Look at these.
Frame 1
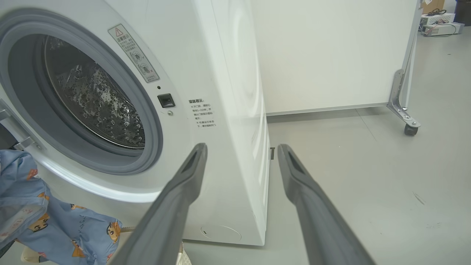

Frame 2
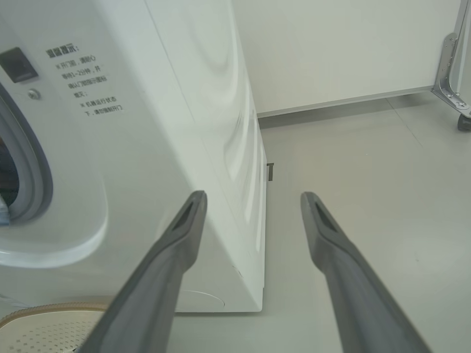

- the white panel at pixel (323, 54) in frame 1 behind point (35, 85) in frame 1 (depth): 36.7 centimeters
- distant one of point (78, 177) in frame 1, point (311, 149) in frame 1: Point (311, 149) in frame 1
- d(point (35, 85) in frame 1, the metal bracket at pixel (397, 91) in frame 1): 119.6 centimeters
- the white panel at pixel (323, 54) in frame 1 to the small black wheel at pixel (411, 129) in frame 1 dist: 45.7 centimeters
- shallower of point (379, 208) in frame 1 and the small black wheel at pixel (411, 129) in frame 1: Point (379, 208) in frame 1
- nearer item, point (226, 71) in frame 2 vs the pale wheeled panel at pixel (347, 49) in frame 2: Point (226, 71) in frame 2
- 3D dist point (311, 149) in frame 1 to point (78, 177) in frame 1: 78.6 centimeters
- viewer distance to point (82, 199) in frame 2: 26.4 centimeters
